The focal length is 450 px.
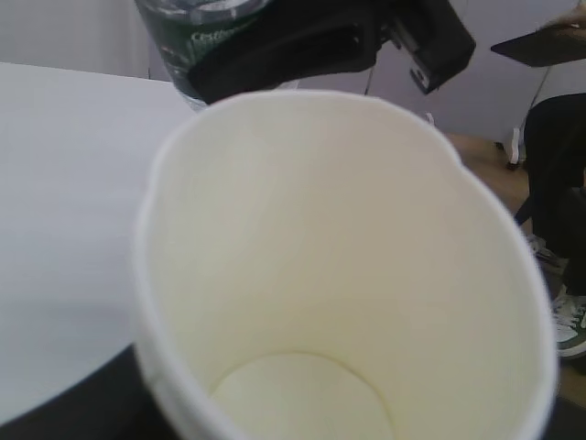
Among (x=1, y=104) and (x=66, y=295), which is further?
(x=1, y=104)

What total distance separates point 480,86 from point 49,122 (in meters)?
1.681

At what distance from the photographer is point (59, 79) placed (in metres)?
0.463

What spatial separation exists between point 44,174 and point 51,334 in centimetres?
14.9

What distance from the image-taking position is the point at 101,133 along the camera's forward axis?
0.390 meters

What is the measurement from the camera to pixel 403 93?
68.00 inches

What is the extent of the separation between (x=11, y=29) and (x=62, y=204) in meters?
0.713

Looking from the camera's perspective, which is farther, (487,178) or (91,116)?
(487,178)

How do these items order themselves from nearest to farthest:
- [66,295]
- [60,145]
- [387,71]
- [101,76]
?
[66,295], [60,145], [101,76], [387,71]

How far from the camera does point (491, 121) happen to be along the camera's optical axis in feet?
6.083

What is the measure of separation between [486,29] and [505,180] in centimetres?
57.4

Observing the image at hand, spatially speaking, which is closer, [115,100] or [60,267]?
[60,267]

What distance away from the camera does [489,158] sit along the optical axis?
1.923m

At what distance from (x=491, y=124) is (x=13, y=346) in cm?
194.1

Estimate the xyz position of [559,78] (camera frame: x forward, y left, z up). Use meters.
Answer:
(1.725, -1.013, 0.480)

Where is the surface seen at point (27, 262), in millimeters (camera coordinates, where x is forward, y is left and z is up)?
(263, 154, -33)

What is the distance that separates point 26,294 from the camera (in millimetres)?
246

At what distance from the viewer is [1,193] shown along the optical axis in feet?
1.010

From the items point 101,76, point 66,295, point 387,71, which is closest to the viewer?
point 66,295

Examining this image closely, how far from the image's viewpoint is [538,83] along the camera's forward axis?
1759mm

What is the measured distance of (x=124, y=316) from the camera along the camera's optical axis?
24.3 cm

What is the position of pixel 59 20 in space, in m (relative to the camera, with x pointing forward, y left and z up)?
(0.975, 0.500, 0.395)

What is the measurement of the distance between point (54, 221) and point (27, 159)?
0.271 ft
